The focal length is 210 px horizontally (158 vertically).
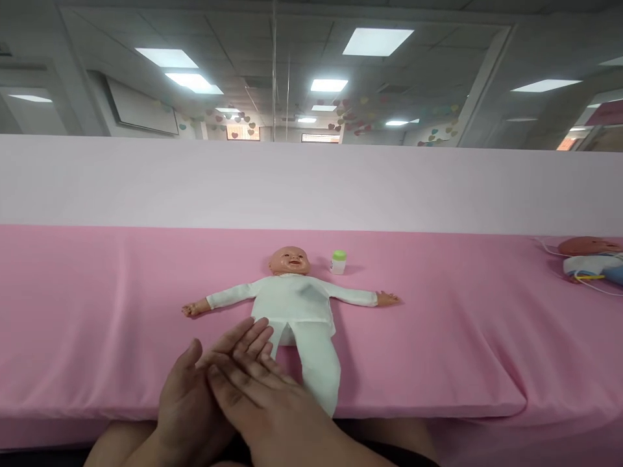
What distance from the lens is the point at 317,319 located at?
15.60 inches

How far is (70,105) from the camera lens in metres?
1.511

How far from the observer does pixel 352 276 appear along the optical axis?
2.087 ft

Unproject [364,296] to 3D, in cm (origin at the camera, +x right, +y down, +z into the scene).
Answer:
(12.3, 20.0, 51.0)

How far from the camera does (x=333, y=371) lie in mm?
310

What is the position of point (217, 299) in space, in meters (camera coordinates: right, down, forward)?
(-0.216, 0.200, 0.450)

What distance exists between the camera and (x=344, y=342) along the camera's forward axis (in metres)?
0.412

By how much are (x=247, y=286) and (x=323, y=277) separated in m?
0.227

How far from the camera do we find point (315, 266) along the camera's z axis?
26.50 inches

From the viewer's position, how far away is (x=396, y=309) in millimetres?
507

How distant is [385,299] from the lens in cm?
53.2

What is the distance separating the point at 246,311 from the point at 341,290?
0.763 feet

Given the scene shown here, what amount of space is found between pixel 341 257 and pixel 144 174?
6.477ft

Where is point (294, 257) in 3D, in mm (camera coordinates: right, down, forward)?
(-47, 83, 537)

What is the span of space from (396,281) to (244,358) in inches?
19.53

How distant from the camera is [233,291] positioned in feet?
1.556

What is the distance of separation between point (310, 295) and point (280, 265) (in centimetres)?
12.5
